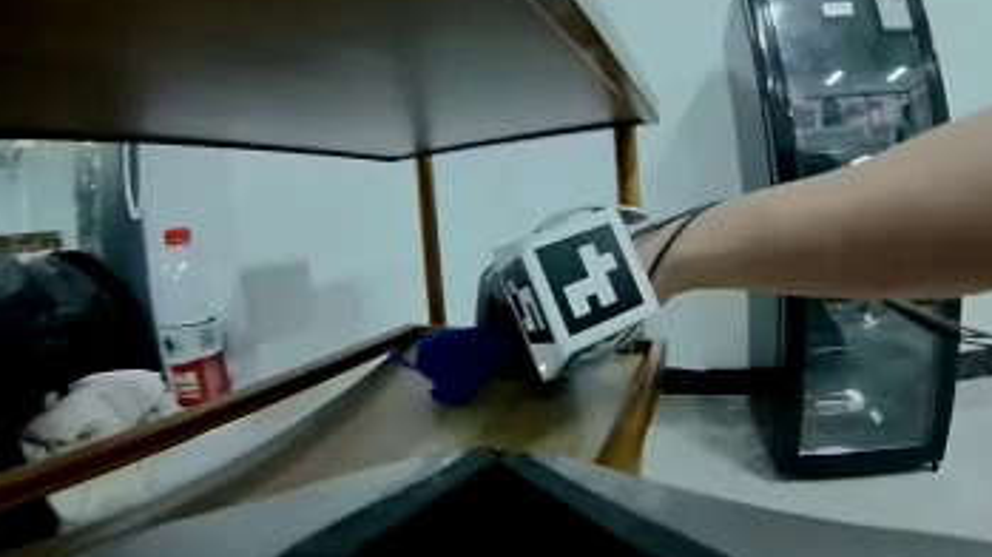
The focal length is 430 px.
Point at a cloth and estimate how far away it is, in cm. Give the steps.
Pixel: (456, 359)
Edge pixels: (436, 334), (488, 386)
Size in pixels = √((488 - 436)² + (386 - 334)²) = 74 px
Actual size ≈ 6.0 cm
Depth = focal length × actual size / size in pixels = 430 × 6.0 / 74 = 34.9 cm
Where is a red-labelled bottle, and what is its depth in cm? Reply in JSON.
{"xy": [180, 325], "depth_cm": 38.9}
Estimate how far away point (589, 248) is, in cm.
23.0
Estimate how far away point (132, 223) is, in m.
0.485
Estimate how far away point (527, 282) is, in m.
0.230
